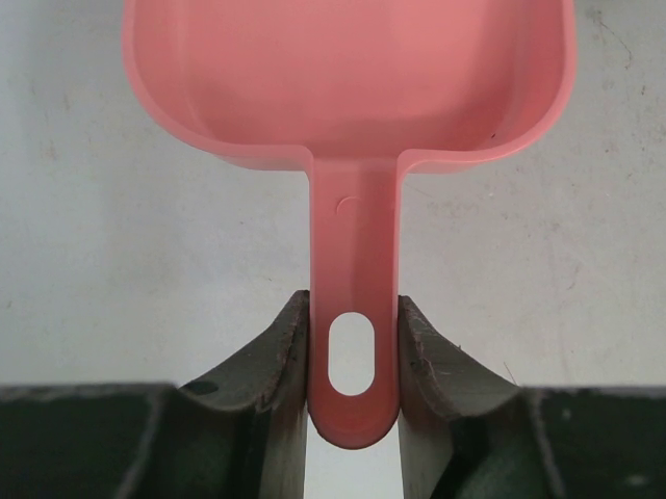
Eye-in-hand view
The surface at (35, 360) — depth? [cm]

Its depth is about 27.2 cm.

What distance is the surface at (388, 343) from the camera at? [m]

It's 0.126 m away.

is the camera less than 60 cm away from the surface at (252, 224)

Yes

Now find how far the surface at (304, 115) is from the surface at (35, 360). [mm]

Best guess: 228 mm.

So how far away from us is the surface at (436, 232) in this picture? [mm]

That's 258 mm.

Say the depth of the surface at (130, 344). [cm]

I'd say 26.8 cm.

